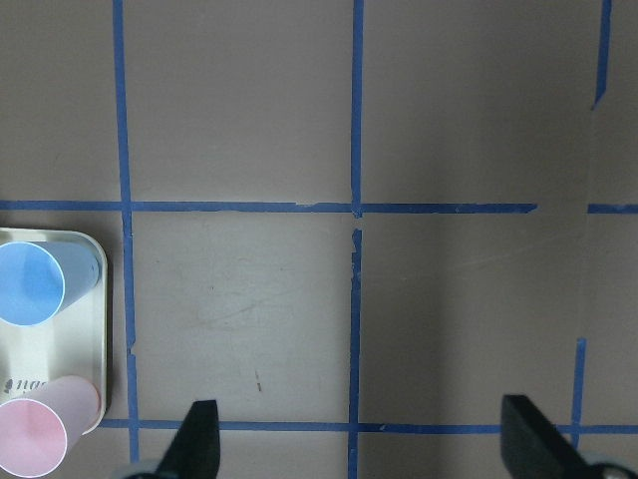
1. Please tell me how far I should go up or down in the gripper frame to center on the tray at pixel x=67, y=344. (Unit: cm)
Down: 9.2cm
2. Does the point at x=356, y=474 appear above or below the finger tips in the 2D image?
Below
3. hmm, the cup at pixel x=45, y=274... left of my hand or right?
Left
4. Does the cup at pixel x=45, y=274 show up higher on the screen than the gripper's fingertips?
Yes
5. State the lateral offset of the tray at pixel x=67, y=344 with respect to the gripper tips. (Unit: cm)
Left: 29.0cm
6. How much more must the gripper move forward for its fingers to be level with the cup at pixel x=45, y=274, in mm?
Around 298mm
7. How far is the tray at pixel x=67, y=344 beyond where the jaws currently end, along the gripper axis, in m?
Around 0.328m
